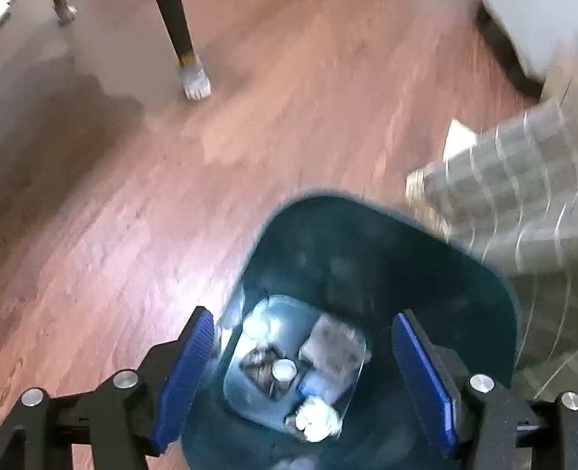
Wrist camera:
Prompt: Which is at less depth: the spot at (186, 47) or the spot at (338, 58)?
Response: The spot at (186, 47)

Prompt: Which is at less depth: the spot at (286, 119) or the spot at (69, 469)?
Response: The spot at (69, 469)

Prompt: Which is at less depth: the spot at (203, 87) or the spot at (422, 197)?
Response: The spot at (422, 197)

Prompt: Camera-to-spot at (239, 370) range? I need it in centimeters.
Response: 43.0 cm

